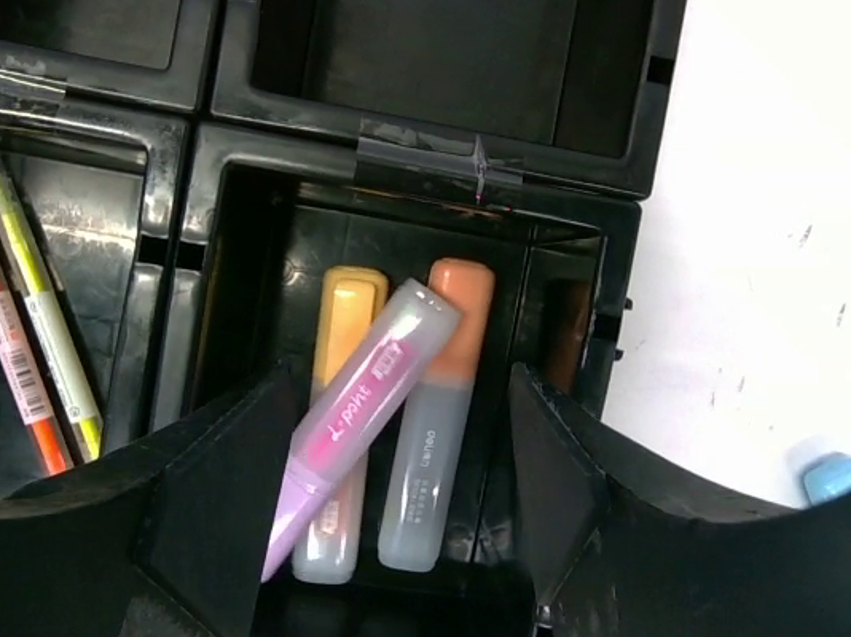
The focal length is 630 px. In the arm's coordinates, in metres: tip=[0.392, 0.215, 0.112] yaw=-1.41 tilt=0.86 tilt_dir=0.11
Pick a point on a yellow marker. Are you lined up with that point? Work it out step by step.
Yellow marker: pixel (349, 297)
Where the gripper would land if lowered vertically: (397, 353)
Gap right in the picture ≈ -0.016 m
Gap up in the picture ≈ 0.019 m
Picture right, in the arm's axes = (cos(yaw), sin(yaw)) = (cos(-1.41), sin(-1.41)) = (0.160, -0.987)
Picture up, in the arm's axes = (-sin(yaw), cos(yaw)) = (0.987, 0.160)
Move = gap right · picture right + gap up · picture up = -0.016 · (0.160, -0.987) + 0.019 · (0.987, 0.160) = (0.016, 0.019) m
Target = tip + move = (0.392, 0.215) + (0.016, 0.019) = (0.408, 0.234) m
Distance to move = √(0.016² + 0.019²) = 0.025 m
Lined up (within 0.02 m)? 0.025 ≥ 0.02, so no
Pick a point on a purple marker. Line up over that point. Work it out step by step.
Purple marker: pixel (364, 402)
Where the gripper would land if lowered vertically: (397, 353)
Gap right in the picture ≈ -0.011 m
Gap up in the picture ≈ -0.016 m
Picture right, in the arm's axes = (cos(yaw), sin(yaw)) = (cos(-1.41), sin(-1.41)) = (0.160, -0.987)
Picture up, in the arm's axes = (-sin(yaw), cos(yaw)) = (0.987, 0.160)
Move = gap right · picture right + gap up · picture up = -0.011 · (0.160, -0.987) + (-0.016) · (0.987, 0.160) = (-0.018, 0.008) m
Target = tip + move = (0.392, 0.215) + (-0.018, 0.008) = (0.374, 0.223) m
Distance to move = √((-0.018)² + 0.008²) = 0.01970 m
Lined up before the move (within 0.02 m)? 0.01970 < 0.02, so yes
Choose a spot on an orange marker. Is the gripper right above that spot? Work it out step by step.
Orange marker: pixel (442, 418)
Where the gripper would land if lowered vertically: (397, 353)
Gap right in the picture ≈ 0.016 m
Gap up in the picture ≈ -0.025 m
Picture right, in the arm's axes = (cos(yaw), sin(yaw)) = (cos(-1.41), sin(-1.41)) = (0.160, -0.987)
Picture up, in the arm's axes = (-sin(yaw), cos(yaw)) = (0.987, 0.160)
Move = gap right · picture right + gap up · picture up = 0.016 · (0.160, -0.987) + (-0.025) · (0.987, 0.160) = (-0.022, -0.020) m
Target = tip + move = (0.392, 0.215) + (-0.022, -0.020) = (0.370, 0.195) m
Distance to move = √((-0.022)² + (-0.020)²) = 0.030 m
Lined up (within 0.02 m)? 0.030 ≥ 0.02, so no
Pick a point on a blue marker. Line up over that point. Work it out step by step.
Blue marker: pixel (832, 476)
Where the gripper would land if lowered vertically: (397, 353)
Gap right in the picture ≈ 0.173 m
Gap up in the picture ≈ -0.052 m
Picture right, in the arm's axes = (cos(yaw), sin(yaw)) = (cos(-1.41), sin(-1.41)) = (0.160, -0.987)
Picture up, in the arm's axes = (-sin(yaw), cos(yaw)) = (0.987, 0.160)
Move = gap right · picture right + gap up · picture up = 0.173 · (0.160, -0.987) + (-0.052) · (0.987, 0.160) = (-0.024, -0.179) m
Target = tip + move = (0.392, 0.215) + (-0.024, -0.179) = (0.368, 0.036) m
Distance to move = √((-0.024)² + (-0.179)²) = 0.181 m
Lined up before the move (within 0.02 m)? 0.181 ≥ 0.02, so no
